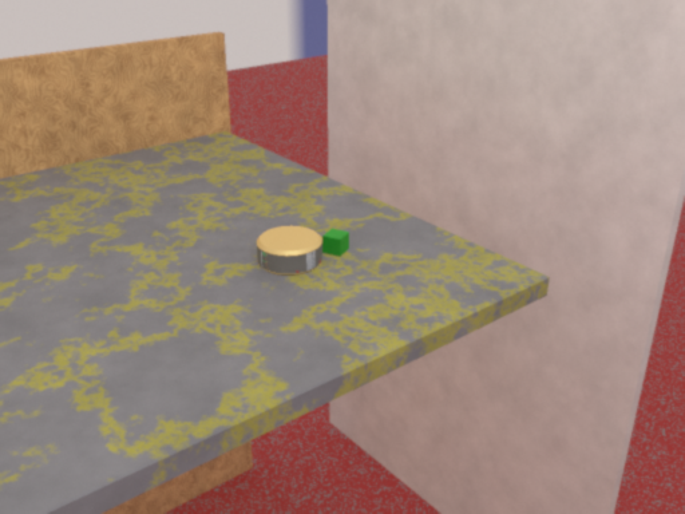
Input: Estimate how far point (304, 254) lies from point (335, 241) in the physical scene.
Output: roughly 67mm
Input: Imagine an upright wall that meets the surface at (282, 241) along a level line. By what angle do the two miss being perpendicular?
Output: roughly 0°
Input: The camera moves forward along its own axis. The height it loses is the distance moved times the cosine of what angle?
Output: roughly 63°
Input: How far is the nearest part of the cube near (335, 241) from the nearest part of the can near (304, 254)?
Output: roughly 7mm
